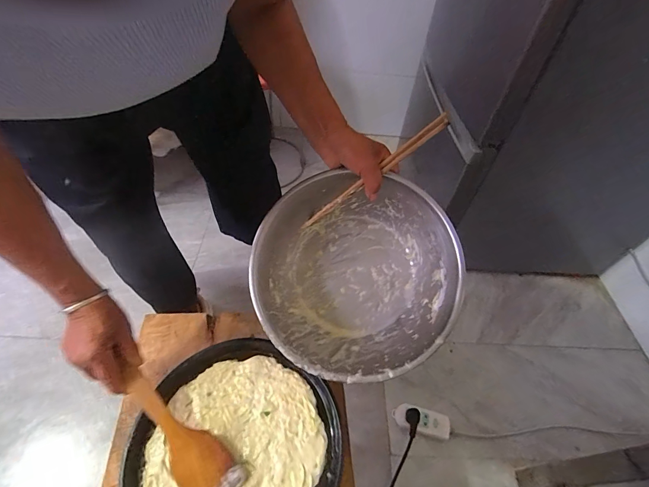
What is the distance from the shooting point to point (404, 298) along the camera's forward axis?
53.3 cm

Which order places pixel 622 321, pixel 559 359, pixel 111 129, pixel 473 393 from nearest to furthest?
pixel 111 129
pixel 473 393
pixel 559 359
pixel 622 321

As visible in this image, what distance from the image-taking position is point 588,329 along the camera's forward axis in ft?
3.497

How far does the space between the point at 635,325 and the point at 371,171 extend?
1.281 metres

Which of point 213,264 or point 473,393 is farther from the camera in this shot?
point 213,264

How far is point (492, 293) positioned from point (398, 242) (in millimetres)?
725

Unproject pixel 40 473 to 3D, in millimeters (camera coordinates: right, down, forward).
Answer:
(-601, 485, 734)

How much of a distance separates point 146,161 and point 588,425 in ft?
4.008

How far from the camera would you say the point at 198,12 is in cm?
27.7

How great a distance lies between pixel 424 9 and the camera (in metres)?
1.047

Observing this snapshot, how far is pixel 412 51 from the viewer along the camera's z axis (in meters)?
1.119

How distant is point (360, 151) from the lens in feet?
1.387

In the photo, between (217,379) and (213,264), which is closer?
(217,379)

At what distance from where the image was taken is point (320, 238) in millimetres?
551

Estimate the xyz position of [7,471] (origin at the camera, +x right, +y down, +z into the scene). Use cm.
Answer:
(-66.6, 47.7, 72.8)

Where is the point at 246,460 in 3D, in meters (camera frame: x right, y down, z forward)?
(-0.104, 0.288, 0.462)

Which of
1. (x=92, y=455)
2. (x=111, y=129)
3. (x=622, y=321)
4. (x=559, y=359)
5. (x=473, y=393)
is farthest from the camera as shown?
(x=622, y=321)

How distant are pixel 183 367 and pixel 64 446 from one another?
0.513 m

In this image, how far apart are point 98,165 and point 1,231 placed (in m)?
0.182

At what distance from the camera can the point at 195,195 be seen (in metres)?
1.204

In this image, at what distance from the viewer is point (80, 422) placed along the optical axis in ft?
2.604

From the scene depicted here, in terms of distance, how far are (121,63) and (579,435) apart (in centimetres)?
120.7

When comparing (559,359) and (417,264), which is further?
(559,359)
